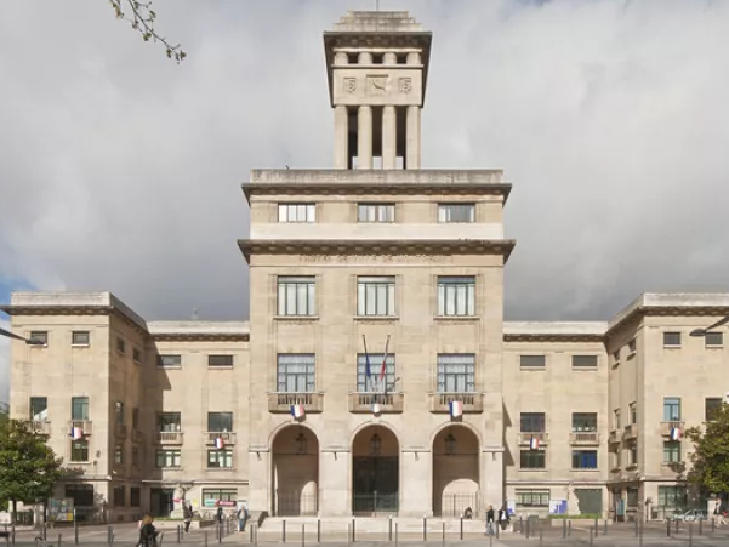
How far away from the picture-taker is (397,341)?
184 feet

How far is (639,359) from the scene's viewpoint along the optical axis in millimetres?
66710

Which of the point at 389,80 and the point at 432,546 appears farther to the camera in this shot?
the point at 389,80

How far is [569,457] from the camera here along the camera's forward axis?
244ft

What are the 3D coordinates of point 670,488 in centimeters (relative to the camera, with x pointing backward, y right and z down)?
(-6383, 2105, 1478)

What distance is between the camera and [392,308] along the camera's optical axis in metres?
56.6

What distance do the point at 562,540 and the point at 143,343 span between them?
43259 mm

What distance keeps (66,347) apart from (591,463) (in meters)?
41.4

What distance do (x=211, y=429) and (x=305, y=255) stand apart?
24.7 metres

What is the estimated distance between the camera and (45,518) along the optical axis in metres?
58.7

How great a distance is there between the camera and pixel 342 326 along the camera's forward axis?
56.2m

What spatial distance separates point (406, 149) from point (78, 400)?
29050 millimetres

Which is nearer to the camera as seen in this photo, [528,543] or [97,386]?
[528,543]

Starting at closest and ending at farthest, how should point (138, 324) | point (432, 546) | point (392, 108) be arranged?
point (432, 546) < point (392, 108) < point (138, 324)

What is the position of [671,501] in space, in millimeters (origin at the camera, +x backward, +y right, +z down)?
(-63759, 21115, 15688)

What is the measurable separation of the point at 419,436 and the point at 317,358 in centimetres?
761

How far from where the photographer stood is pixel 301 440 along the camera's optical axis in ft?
190

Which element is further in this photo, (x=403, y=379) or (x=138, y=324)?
(x=138, y=324)

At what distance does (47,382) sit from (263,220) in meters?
21.7

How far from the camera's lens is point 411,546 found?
3846 cm

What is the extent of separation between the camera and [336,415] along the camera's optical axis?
181 feet

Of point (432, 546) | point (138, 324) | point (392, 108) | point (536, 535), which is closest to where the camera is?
point (432, 546)

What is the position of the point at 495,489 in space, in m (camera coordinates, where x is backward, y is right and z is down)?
(-53.98, 7.61, 12.55)
